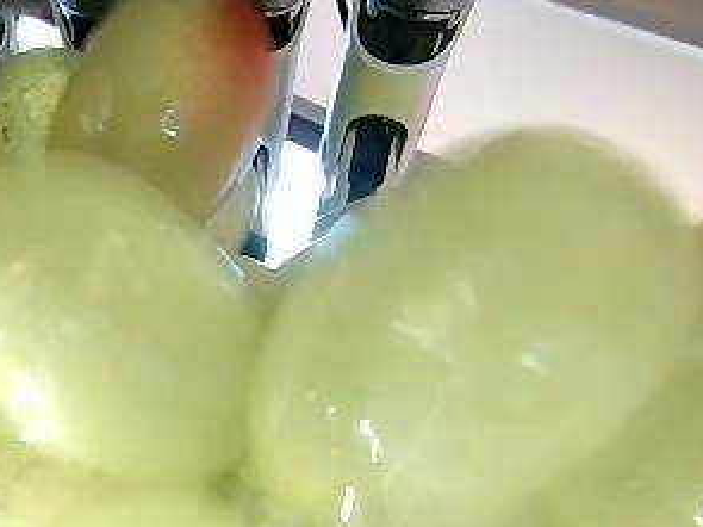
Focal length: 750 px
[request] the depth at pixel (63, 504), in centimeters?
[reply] 5.7 centimeters.
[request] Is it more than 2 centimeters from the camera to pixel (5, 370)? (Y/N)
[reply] Y.
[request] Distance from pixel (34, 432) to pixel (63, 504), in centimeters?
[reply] 0.6 centimeters.
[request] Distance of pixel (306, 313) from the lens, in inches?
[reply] 2.5 inches.
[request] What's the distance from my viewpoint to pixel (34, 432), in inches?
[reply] 2.3 inches.
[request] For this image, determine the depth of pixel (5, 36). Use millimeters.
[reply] 60 millimeters.
